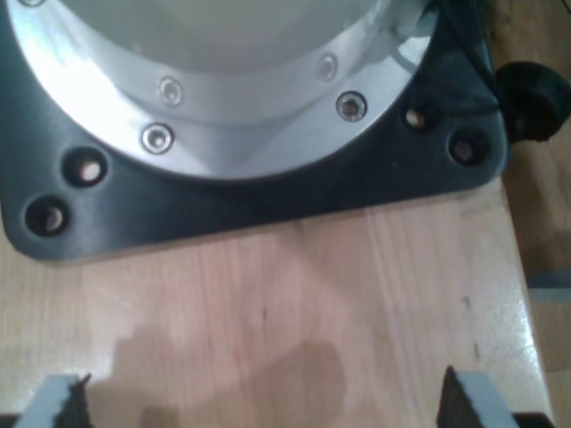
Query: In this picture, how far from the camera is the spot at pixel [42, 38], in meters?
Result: 0.168 meters
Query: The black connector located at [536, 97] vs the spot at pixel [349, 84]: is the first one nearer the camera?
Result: no
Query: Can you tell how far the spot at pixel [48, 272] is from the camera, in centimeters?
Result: 17.8 centimeters
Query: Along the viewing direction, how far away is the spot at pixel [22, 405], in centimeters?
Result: 17.4 centimeters
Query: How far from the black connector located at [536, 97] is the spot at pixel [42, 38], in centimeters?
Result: 14.3 centimeters
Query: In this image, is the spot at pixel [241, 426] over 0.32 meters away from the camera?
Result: no
